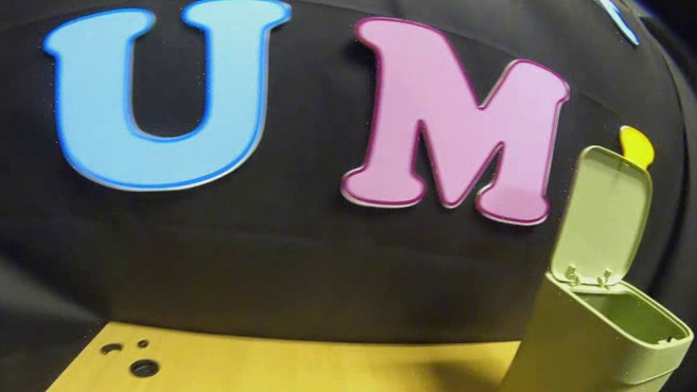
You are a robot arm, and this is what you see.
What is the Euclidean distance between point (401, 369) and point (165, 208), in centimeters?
51.3

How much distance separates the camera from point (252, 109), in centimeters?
41.4

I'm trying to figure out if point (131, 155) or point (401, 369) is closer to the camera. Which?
point (131, 155)

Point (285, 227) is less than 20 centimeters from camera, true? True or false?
false

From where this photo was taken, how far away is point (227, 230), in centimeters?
46.0

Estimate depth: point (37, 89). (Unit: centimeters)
32.4

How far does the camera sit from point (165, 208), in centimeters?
43.0

